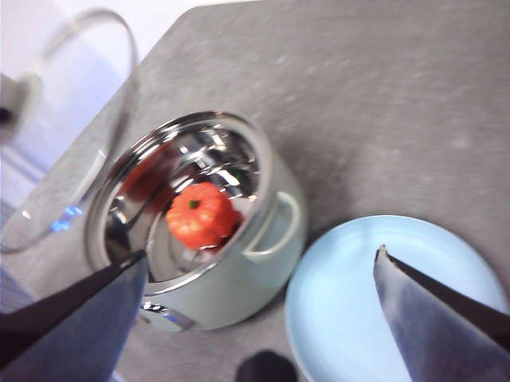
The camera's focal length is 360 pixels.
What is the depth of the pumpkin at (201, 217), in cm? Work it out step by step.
Physical size ≈ 7.6 cm
Opposite edges: (178, 241), (225, 193)
Apparent size = √((225 − 178)² + (241 − 193)²) = 67 px
Depth = focal length × physical size / apparent size = 360 × 7.6 / 67 = 40.8 cm
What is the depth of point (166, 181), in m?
0.481
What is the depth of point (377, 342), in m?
0.352
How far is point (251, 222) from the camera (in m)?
0.328
